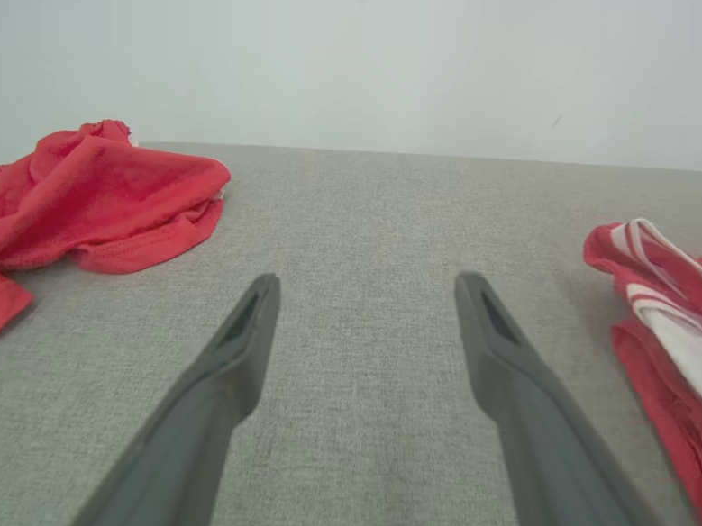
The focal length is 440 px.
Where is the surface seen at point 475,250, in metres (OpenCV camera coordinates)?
(0.080, -0.008, 0.279)

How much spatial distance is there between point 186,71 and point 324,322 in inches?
18.89

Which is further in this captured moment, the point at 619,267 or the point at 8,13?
the point at 8,13

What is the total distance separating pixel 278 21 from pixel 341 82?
0.337 ft

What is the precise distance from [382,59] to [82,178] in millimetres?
409

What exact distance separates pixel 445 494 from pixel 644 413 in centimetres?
10.1

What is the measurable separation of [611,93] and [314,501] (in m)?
0.613

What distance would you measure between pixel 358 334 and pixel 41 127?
0.623 m

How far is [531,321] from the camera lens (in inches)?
9.03

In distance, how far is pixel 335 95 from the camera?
573 millimetres

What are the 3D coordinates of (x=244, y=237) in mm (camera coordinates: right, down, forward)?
(-70, -17, 290)

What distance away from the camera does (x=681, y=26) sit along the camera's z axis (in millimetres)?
511

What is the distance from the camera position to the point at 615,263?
0.713 ft

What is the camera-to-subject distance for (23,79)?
57.7cm

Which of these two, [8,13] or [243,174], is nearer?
[243,174]

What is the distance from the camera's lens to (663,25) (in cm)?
51.2

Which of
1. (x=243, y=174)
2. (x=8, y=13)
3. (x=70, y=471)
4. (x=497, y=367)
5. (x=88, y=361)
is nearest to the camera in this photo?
(x=497, y=367)

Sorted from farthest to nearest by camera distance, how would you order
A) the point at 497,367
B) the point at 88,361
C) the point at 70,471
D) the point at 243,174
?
the point at 243,174
the point at 88,361
the point at 70,471
the point at 497,367

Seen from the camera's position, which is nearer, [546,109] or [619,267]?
[619,267]

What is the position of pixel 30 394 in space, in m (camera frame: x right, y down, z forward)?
(-0.145, 0.060, 0.194)

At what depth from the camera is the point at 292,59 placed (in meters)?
0.554

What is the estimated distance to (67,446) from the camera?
0.176 meters

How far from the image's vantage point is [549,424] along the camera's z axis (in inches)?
2.82
